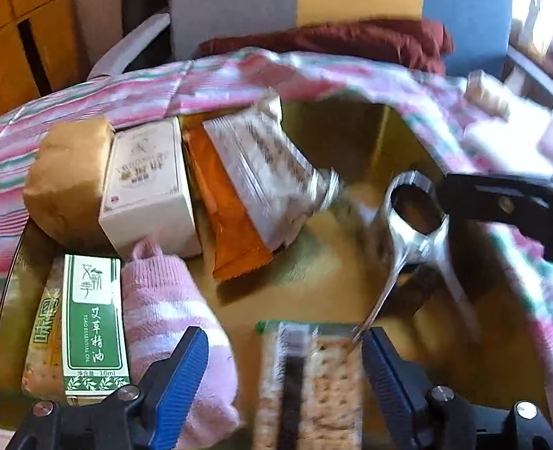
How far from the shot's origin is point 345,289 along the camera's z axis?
0.18m

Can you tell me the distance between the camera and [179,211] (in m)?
0.16

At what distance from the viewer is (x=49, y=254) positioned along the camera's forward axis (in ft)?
0.57

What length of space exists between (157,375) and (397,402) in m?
0.07

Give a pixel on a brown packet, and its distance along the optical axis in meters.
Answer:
[65, 184], 0.150 meters

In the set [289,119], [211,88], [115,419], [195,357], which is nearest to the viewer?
[115,419]

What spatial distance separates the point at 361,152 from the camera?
0.25 metres

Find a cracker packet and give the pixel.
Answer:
[306, 411]

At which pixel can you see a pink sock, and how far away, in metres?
[170,321], 0.127 metres

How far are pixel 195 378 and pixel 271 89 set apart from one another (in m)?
0.31

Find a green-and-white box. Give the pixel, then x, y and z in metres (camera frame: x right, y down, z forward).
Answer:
[92, 326], at (-0.084, 0.044, 0.118)

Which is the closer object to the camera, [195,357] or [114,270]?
[195,357]

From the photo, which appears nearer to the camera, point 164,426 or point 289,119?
point 164,426

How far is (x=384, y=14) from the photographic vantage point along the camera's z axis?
71.3cm

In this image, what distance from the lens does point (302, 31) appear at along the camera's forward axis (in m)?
0.58

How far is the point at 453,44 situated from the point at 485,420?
3.147 ft

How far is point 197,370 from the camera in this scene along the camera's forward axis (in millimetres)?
96

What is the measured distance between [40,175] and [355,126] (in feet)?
0.76

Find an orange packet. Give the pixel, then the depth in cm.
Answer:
(231,220), 16.9 cm

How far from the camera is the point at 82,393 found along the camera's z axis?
96 millimetres

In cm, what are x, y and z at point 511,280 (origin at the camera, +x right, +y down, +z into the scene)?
(15.5, 3.3, 15.9)

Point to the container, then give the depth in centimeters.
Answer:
(19,280), 14.2 centimeters

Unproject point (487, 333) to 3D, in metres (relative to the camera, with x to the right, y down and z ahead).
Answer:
(0.133, 0.066, 0.154)
